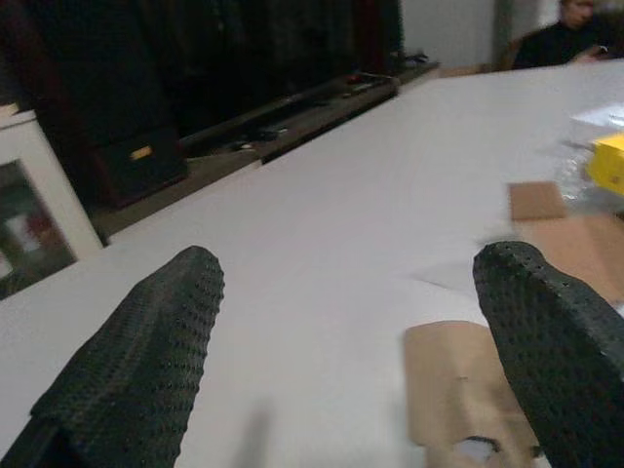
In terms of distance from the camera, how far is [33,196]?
830mm

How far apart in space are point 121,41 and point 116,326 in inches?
40.64

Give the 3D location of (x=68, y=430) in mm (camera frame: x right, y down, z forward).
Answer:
(-33, 26, 51)

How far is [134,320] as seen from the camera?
0.067 meters

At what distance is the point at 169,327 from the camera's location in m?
0.070

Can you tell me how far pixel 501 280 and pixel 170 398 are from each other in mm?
71

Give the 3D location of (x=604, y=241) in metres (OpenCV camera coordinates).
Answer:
(0.207, 0.007, 0.287)

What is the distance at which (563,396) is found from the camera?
0.067 meters

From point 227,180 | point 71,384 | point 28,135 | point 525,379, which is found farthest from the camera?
point 227,180

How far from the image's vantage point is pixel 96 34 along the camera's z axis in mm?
864

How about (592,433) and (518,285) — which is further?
(518,285)

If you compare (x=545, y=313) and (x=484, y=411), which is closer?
(x=545, y=313)

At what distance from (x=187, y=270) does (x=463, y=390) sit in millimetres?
190

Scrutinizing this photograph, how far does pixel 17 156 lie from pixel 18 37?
0.250m

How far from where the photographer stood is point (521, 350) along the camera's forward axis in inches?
3.13

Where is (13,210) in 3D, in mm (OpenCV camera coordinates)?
(-655, -47, 846)

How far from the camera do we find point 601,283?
26.0cm

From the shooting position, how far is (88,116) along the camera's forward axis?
0.883 meters

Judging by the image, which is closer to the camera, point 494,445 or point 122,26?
point 494,445

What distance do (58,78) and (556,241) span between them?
3.169 feet

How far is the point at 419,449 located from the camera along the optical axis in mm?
202

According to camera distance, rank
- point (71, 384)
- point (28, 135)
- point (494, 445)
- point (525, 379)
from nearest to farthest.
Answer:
1. point (71, 384)
2. point (525, 379)
3. point (494, 445)
4. point (28, 135)
